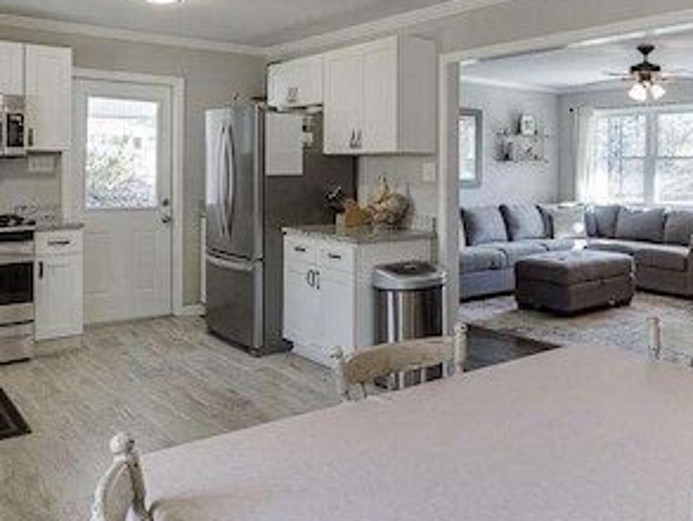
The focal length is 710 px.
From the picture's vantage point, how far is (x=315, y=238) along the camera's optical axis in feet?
15.7

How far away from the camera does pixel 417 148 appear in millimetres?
4615

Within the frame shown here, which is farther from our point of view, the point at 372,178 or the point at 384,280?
the point at 372,178

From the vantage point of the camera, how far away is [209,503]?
4.44 ft

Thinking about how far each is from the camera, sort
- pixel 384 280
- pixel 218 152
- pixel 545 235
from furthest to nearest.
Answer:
1. pixel 545 235
2. pixel 218 152
3. pixel 384 280

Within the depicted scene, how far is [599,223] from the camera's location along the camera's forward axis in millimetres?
7966

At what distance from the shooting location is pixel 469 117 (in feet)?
26.3

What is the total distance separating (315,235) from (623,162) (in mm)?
5180

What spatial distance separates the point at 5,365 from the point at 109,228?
1353 mm

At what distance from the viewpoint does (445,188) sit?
15.3 feet

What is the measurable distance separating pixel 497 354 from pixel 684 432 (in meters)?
3.53

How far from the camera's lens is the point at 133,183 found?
606cm

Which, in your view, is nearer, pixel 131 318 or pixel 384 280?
pixel 384 280

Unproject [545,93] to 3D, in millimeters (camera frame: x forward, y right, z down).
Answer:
(8682, 2553, -2134)

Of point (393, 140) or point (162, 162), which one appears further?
point (162, 162)

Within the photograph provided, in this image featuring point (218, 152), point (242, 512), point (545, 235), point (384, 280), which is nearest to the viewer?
point (242, 512)

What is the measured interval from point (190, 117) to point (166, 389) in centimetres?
258

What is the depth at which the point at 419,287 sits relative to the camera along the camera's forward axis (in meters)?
4.36

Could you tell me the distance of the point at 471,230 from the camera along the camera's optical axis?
7276 mm

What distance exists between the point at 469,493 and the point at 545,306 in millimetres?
5198

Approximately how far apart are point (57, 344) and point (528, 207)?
4.88 m

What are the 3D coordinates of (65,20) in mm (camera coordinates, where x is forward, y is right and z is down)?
(5442, -2036, -1792)

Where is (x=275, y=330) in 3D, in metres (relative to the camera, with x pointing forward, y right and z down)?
(5.18, -0.45, 0.46)
